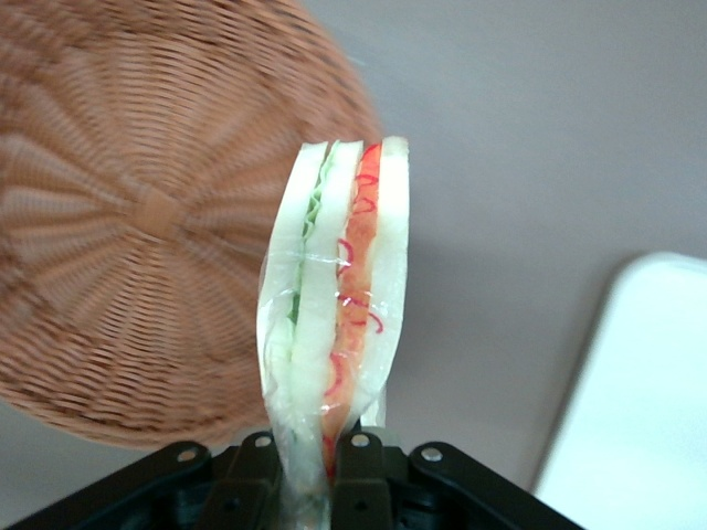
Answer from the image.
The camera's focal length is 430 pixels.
What's the range from the camera to the basket @ x=134, y=222 in cm? Leave out the unit.
28.2
Give me the range from the camera to the spot at x=421, y=381. In cm, please. Leave out the unit.
32.2
is the camera less than 40 centimetres away from the spot at x=160, y=424
True or false?
true
closer to camera: the spot at x=137, y=69 or the spot at x=676, y=254?
spot at x=137, y=69
distance from camera to the spot at x=240, y=347 in cm? Leave out the unit.
30.2
